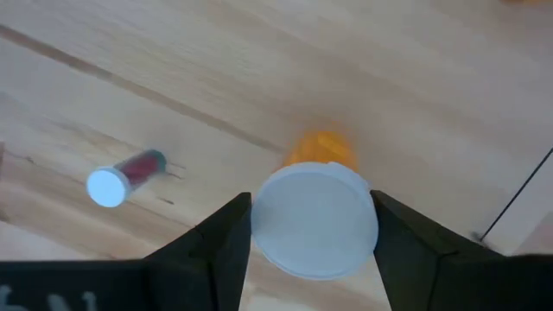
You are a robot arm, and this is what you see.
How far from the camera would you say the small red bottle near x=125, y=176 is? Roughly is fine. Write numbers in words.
Nineteen centimetres

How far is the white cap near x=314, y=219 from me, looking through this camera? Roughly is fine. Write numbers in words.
Ten centimetres

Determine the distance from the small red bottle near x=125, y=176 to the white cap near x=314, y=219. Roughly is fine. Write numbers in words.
Fifteen centimetres

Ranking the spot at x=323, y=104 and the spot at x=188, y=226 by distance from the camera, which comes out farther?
The spot at x=188, y=226

